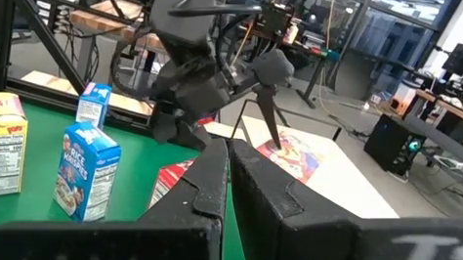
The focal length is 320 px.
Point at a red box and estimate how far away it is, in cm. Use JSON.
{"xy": [170, 173], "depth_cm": 40.2}
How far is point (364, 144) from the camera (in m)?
3.73
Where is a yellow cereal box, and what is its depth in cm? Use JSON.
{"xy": [5, 122], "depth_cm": 39.3}
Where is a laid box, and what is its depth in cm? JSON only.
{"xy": [92, 151], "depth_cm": 39.6}
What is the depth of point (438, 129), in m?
3.28
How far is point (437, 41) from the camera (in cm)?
472.3
